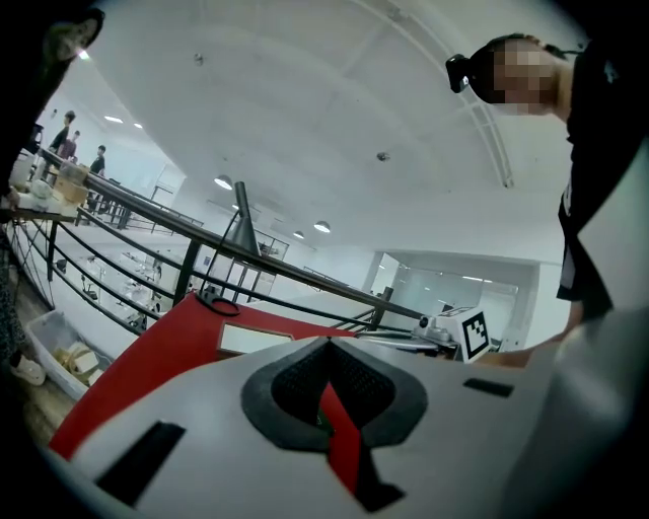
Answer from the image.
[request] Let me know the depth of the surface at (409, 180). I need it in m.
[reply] 2.99
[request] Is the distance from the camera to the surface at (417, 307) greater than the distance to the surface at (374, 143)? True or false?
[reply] True
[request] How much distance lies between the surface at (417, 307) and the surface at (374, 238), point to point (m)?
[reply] 2.54
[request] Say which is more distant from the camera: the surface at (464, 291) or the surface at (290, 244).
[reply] surface at (290, 244)
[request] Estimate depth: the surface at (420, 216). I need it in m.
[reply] 3.26
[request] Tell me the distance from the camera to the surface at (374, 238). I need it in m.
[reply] 4.16
